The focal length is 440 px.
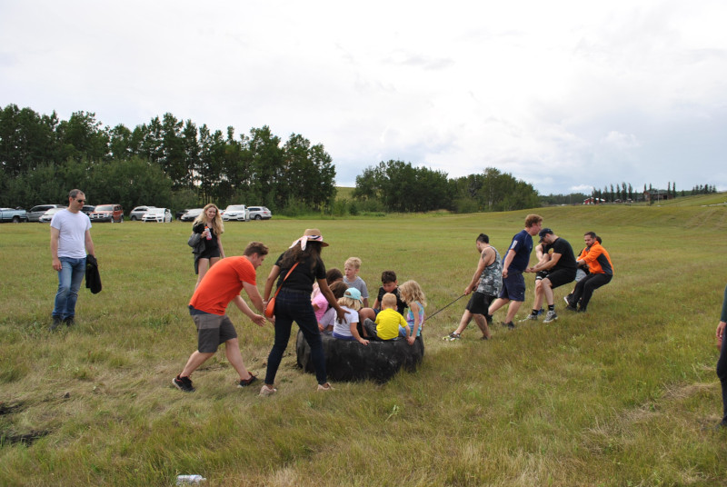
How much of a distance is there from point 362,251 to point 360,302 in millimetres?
14607

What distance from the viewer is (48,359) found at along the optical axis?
19.0 ft

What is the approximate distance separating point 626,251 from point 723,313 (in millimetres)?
21323

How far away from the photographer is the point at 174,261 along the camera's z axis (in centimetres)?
1545

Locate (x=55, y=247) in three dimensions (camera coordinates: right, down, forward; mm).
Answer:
(-4929, 66, 7008)

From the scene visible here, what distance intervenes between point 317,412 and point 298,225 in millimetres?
37784

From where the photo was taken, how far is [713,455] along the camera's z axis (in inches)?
131

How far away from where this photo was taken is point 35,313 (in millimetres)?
7773

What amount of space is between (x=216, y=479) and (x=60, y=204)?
5747cm

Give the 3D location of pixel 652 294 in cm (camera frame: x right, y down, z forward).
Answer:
(699, 124, 1056)

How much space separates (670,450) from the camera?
343cm

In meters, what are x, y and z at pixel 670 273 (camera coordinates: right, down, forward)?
(10.16, 0.98, 14.48)

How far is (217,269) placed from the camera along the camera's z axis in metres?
5.05

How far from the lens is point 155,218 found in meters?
44.3

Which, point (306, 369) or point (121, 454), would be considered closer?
point (121, 454)

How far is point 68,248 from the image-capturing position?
23.8ft

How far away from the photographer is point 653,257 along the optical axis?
1934cm

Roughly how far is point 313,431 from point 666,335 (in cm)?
561

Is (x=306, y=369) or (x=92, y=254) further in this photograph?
(x=92, y=254)

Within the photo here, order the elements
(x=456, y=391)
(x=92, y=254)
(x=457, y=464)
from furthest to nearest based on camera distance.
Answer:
1. (x=92, y=254)
2. (x=456, y=391)
3. (x=457, y=464)

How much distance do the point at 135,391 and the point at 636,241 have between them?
3245 centimetres

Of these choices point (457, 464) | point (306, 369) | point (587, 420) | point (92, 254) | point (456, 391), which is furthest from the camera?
point (92, 254)

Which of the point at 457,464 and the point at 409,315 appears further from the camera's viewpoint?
the point at 409,315
